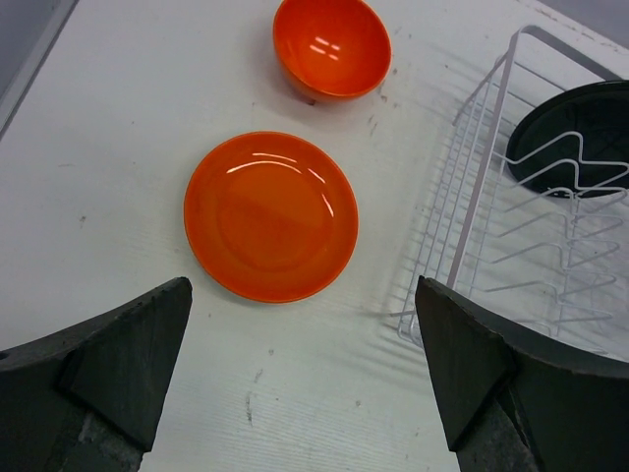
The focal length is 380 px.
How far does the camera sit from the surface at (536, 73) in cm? 48.1
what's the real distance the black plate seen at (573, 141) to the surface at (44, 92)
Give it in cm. 48.8
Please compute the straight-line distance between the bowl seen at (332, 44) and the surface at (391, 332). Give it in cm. 28.8
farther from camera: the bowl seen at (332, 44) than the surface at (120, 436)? yep
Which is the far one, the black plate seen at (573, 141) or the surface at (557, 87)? surface at (557, 87)
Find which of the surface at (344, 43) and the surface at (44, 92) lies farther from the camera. surface at (344, 43)
